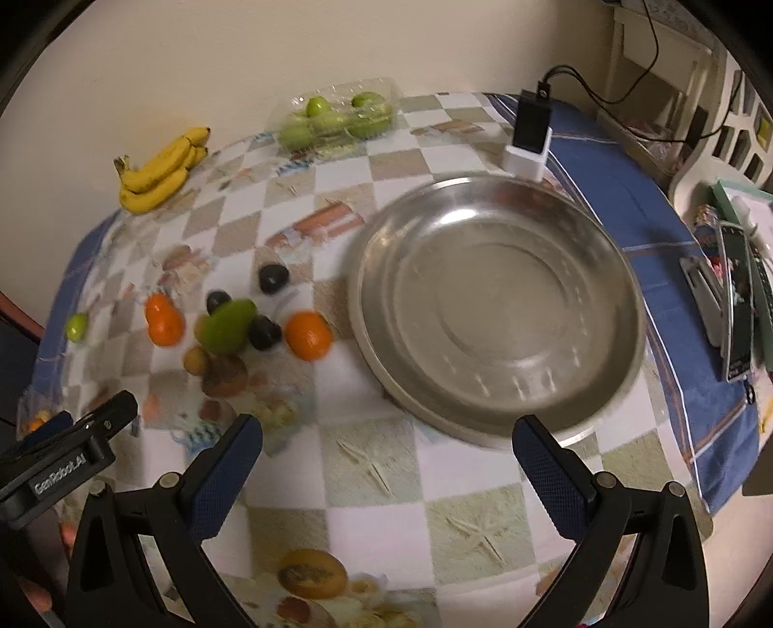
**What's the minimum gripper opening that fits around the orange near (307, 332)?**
0.033m

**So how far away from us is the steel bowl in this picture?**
0.222m

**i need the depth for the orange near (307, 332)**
0.201m

